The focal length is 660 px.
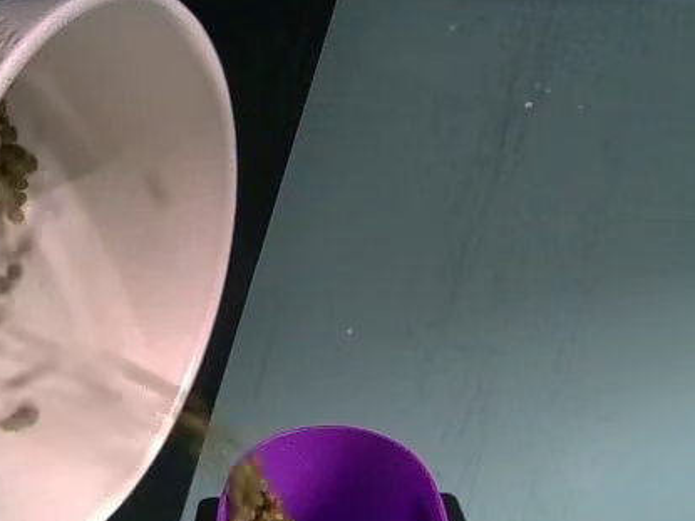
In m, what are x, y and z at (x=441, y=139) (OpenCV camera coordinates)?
(0.114, -0.149, 0.838)

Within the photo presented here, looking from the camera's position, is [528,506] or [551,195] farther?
[551,195]

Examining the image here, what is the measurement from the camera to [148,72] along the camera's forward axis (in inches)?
6.73

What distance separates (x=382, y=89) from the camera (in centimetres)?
86.4

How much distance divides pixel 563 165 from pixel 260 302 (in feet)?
1.311

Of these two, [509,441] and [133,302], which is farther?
[509,441]

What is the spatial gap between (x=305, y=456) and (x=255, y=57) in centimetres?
31.0

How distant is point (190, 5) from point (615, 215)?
24.22 inches

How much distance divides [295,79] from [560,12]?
510 mm

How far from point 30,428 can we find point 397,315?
63.0 centimetres

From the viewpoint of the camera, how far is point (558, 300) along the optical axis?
0.776 metres

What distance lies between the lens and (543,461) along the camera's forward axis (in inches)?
29.01

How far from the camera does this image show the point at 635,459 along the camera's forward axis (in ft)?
2.392

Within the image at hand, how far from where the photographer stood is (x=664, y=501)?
0.717 m

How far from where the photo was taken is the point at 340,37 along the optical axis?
0.889 m

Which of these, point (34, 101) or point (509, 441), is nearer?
point (34, 101)

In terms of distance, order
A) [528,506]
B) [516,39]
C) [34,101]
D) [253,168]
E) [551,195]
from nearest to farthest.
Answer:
[34,101] → [253,168] → [528,506] → [551,195] → [516,39]

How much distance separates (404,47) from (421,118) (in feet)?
0.337

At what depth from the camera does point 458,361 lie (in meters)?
0.772

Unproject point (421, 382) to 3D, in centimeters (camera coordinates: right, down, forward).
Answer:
(8.4, 14.2, 77.0)

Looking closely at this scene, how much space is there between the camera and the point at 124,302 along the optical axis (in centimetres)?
21.2

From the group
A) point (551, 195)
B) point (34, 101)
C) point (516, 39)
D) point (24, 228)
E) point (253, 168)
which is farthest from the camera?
point (516, 39)

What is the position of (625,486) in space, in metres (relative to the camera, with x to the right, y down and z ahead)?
(0.294, 0.241, 0.724)
